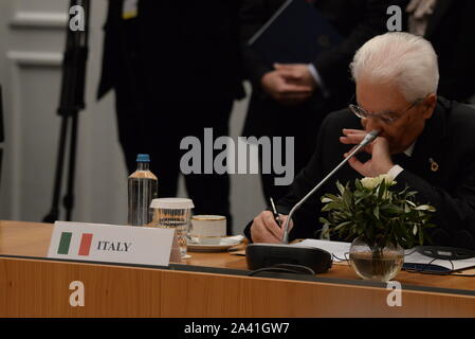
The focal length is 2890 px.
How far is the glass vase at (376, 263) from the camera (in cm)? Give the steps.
Edge pixels: (349, 260), (404, 260)
True size ≈ 13.2 cm
Size in pixels = 404 - 349 = 55 px
Depth = focal length × true size / size in pixels = 2890 × 13.2 / 55 = 693.6 cm
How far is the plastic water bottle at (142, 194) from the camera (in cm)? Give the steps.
Edge pixels: (142, 153), (142, 225)
True size ≈ 19.2 cm
Size in pixels = 225 - 153 = 72 px
Depth = focal length × true size / size in pixels = 2890 × 19.2 / 72 = 770.7 cm
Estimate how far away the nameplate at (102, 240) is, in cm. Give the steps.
Edge pixels: (50, 239), (172, 247)
True size ≈ 29.9 cm
Size in pixels = √((172 - 50)² + (247 - 239)²) = 122 px
Depth = focal length × true size / size in pixels = 2890 × 29.9 / 122 = 708.3 cm
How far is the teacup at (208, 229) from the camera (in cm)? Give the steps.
Edge pixels: (190, 230), (226, 230)
True size ≈ 9.2 cm
Size in pixels = 226 - 190 = 36 px
Depth = focal length × true size / size in pixels = 2890 × 9.2 / 36 = 738.6 cm
